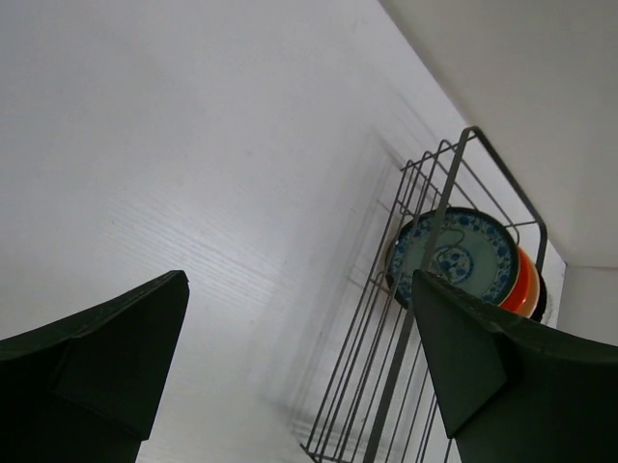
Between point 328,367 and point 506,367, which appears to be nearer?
point 506,367

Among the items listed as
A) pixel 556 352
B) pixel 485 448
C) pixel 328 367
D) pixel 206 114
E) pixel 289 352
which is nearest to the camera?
pixel 556 352

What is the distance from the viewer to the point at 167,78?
0.317 metres

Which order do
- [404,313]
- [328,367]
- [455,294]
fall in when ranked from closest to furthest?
1. [455,294]
2. [328,367]
3. [404,313]

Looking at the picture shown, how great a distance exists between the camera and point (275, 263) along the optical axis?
0.381m

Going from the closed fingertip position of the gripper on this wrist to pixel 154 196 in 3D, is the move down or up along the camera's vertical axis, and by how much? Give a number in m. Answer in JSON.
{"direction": "up", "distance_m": 0.049}

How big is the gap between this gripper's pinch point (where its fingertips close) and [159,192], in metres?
0.207

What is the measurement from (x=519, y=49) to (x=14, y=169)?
22.68 inches

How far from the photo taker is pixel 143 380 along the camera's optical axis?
109 millimetres

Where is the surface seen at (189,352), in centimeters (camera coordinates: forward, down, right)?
(32.2, 9.9, -10.4)

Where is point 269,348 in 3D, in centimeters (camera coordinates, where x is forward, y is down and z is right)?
(37.3, 11.1, -4.1)

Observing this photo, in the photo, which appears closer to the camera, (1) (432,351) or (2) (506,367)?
(2) (506,367)

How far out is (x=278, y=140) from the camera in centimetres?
38.7

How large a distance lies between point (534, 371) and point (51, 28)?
0.347 m

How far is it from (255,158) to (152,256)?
5.29 inches

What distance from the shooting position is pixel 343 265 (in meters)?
0.440

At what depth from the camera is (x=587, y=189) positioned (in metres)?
0.686

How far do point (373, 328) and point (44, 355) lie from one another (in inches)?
16.79

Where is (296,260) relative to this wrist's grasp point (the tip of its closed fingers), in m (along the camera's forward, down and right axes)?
(0.248, 0.009, -0.010)

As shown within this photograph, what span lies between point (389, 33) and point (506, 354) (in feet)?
1.737

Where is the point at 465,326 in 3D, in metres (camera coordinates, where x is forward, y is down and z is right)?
(0.095, 0.023, 0.039)

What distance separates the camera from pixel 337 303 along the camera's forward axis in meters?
0.432

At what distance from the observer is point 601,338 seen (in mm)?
840

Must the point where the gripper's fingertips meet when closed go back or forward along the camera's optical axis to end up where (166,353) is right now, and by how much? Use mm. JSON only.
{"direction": "back", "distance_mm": 23}

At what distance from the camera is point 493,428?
8.2 centimetres

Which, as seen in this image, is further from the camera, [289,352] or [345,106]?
[345,106]

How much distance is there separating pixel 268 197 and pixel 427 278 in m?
0.267
